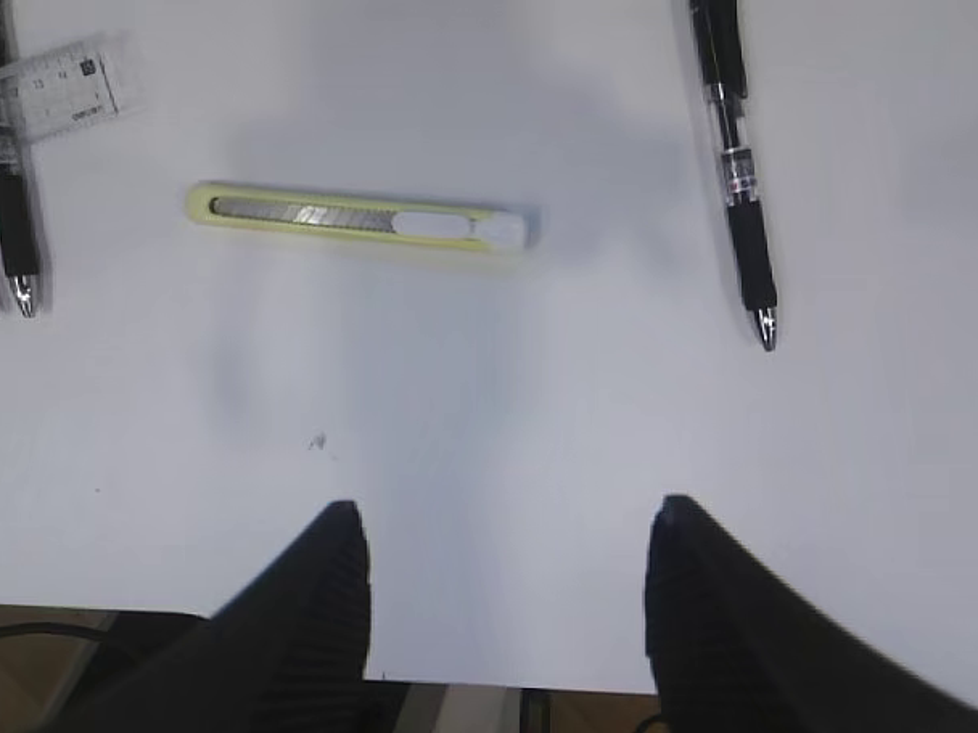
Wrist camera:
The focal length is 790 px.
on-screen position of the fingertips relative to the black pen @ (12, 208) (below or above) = Below.
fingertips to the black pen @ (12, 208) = Left: 181 mm, up: 0 mm, forward: 201 mm.
